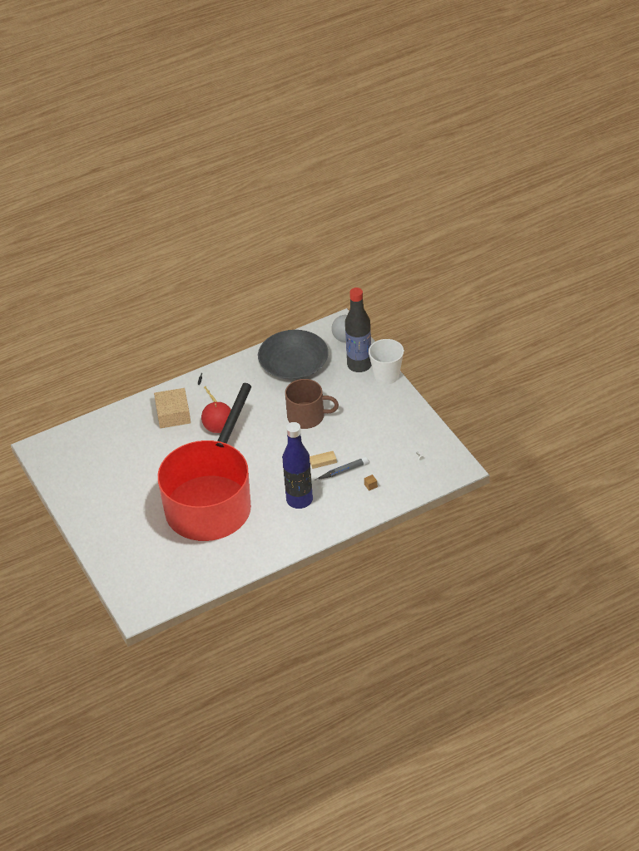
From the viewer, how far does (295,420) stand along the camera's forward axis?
4079 mm

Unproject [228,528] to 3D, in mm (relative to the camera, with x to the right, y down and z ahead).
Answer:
(-200, 225, 3856)

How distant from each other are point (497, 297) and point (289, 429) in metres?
1.87

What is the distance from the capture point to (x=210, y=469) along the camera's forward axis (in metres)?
3.98

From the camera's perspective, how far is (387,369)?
13.555 feet

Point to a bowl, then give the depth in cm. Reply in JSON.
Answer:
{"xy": [293, 354], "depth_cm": 426.1}

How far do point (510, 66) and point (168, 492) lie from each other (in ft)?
9.80

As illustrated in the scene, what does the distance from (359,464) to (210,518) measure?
390 millimetres

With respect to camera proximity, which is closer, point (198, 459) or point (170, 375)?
point (198, 459)

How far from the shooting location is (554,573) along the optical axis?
15.459ft

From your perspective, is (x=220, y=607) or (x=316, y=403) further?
(x=220, y=607)

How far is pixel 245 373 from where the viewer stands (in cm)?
422.9

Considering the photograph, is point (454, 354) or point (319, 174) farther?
point (319, 174)

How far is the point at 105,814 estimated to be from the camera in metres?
4.26

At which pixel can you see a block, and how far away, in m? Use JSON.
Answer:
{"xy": [323, 459], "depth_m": 3.999}

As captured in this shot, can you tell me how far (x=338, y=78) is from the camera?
634.8 centimetres

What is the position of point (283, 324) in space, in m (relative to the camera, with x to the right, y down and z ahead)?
(-0.112, -0.313, 5.449)

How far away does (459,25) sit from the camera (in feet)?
21.48

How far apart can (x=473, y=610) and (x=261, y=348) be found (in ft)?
3.13
